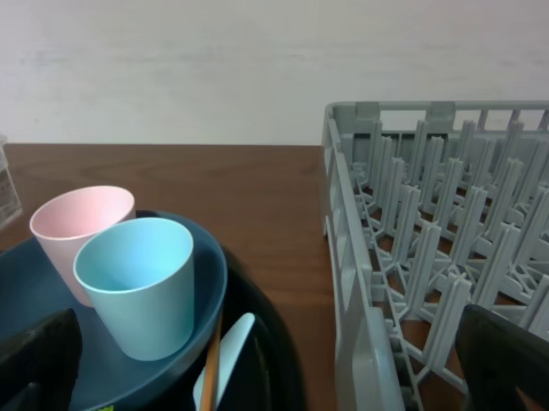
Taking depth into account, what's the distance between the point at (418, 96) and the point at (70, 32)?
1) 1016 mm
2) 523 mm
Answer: 2
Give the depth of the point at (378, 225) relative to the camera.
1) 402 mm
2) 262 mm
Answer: 1
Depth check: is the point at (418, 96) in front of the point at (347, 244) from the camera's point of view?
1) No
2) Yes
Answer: 1
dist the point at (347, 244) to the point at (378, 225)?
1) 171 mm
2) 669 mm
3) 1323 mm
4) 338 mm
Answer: 1
